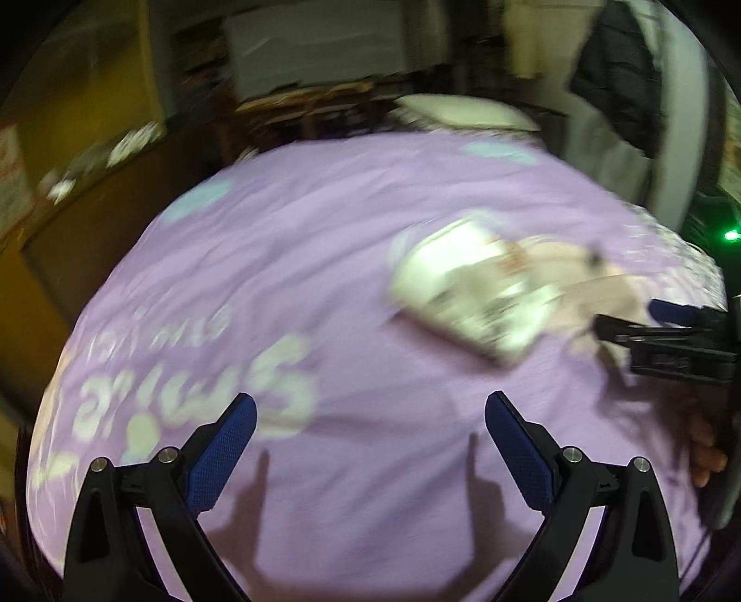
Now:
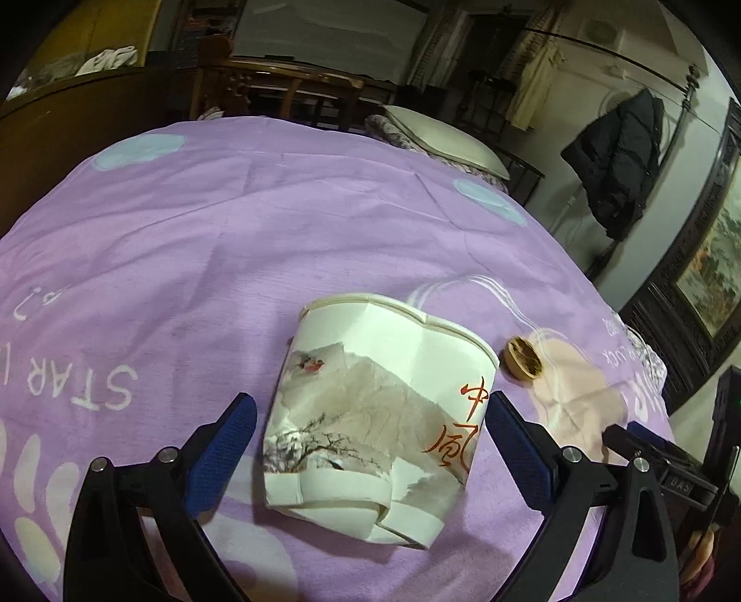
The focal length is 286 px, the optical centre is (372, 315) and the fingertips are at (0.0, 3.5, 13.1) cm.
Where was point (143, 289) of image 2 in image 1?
[228, 280]
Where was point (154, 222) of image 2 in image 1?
[228, 238]
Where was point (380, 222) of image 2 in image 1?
[390, 194]
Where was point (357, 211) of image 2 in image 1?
[371, 192]
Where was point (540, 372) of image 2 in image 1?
[528, 261]
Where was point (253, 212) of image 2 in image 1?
[294, 213]
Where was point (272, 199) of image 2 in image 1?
[307, 201]
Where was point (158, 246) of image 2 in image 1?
[235, 250]
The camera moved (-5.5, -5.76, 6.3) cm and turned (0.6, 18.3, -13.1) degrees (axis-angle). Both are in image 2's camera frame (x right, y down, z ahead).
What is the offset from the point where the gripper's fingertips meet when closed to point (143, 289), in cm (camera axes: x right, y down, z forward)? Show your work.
Same point in image 1: (228, 280)
Lens distortion: too large to triangulate
Estimated depth: about 12.1 cm
Right of the camera: about -12.8 cm
Down from the camera: about -1.5 cm
Offset = (right, down, depth) - fingertips = (-12.8, -1.5, 12.1) - (0.0, 3.5, 13.1) = (-12.8, -5.0, -1.0) cm
Would the fingertips close on that exact spot? no
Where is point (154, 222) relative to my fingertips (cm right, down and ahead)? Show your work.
Same point in image 1: (228, 238)
Lens distortion: large, but it has little effect on this depth
With the camera's turn undone = (228, 238) rotated by (-0.6, -18.3, 13.1) degrees = (117, 173)
Shift in y = 173 - 222 = -49 px
Pixels from centre = 173 - 315 = -142 px
Depth = (focal length * move down - pixels from centre * move ahead) / shift = (286 * (-5.76) - (-142) * 6.3) / (-49) = (-1647.36 - (-894.6)) / (-49) = -752.76 / (-49) = 15.4 cm
Right of the camera: about -15.7 cm
Down from the camera: about -6.7 cm
Offset = (right, down, depth) - fingertips = (-15.7, -6.7, 15.4) - (0.0, 3.5, 13.1) = (-15.7, -10.2, 2.3) cm
Would the fingertips close on that exact spot? no
